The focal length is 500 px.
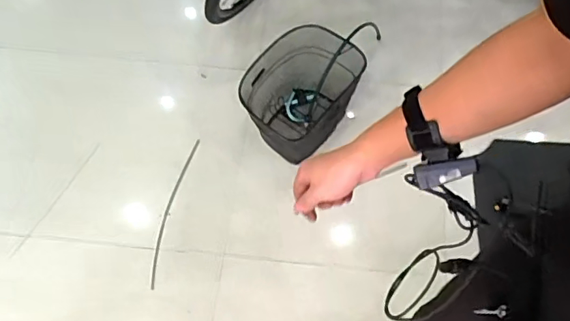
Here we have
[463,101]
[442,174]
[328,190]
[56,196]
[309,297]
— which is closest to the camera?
[463,101]

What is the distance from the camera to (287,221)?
4.668 feet

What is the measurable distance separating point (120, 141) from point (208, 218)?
1.323ft

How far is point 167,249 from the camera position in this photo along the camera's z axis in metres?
1.402

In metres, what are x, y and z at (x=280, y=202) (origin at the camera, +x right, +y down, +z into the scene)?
(-0.009, 0.119, 1.457)

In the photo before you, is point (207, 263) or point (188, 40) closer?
point (207, 263)

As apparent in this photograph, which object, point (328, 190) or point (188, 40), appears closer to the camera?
point (328, 190)

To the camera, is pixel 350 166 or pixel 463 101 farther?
pixel 350 166

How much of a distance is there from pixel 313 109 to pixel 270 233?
40.0cm

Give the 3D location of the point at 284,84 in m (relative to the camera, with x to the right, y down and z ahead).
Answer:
(0.001, -0.229, 1.508)

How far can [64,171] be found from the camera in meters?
1.527

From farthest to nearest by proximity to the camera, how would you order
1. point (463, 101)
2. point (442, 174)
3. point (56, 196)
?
point (56, 196), point (442, 174), point (463, 101)

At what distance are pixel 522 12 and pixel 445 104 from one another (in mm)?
1529

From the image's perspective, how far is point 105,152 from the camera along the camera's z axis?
1573 mm

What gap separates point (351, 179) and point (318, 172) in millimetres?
45

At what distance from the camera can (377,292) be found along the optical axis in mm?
1357

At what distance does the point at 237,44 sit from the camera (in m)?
1.659

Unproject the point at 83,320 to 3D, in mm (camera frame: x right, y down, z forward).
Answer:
(-513, 410, 1352)

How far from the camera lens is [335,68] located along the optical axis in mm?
1473

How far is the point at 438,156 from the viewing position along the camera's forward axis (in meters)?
0.541

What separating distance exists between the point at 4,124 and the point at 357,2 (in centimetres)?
120.3

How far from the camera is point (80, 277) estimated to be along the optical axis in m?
1.390

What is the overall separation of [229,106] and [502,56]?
130.9 centimetres
